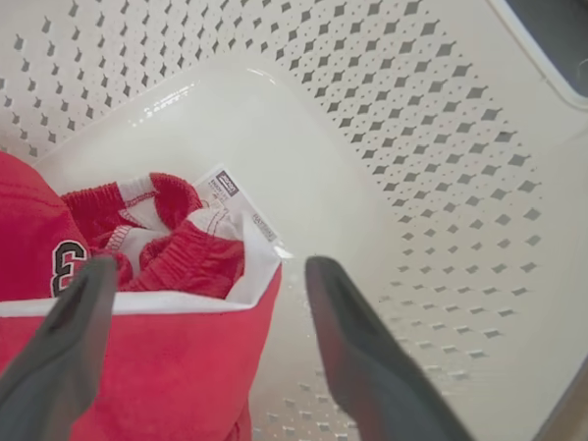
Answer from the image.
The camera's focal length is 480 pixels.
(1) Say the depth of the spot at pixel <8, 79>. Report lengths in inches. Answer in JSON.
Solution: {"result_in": 6}
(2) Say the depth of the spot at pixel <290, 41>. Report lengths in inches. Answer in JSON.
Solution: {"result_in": 10}
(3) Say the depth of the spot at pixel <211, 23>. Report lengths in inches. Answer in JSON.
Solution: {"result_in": 9}
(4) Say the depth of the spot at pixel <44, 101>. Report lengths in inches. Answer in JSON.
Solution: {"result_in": 8}
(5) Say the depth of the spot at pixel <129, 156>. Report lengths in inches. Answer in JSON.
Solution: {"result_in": 10}
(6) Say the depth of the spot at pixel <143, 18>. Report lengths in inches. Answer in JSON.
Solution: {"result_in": 8}
